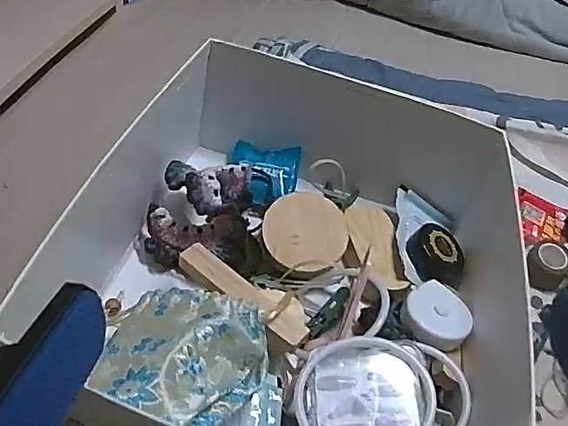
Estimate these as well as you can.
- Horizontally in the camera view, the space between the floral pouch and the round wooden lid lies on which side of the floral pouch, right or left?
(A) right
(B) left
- A
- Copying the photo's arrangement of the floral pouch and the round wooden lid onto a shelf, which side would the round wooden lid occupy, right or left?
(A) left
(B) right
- B
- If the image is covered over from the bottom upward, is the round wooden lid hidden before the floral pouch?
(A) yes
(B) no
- B
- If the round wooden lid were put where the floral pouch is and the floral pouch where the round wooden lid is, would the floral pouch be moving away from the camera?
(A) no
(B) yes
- B
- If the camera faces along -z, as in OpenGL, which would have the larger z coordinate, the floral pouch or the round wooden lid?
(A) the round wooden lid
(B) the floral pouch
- B
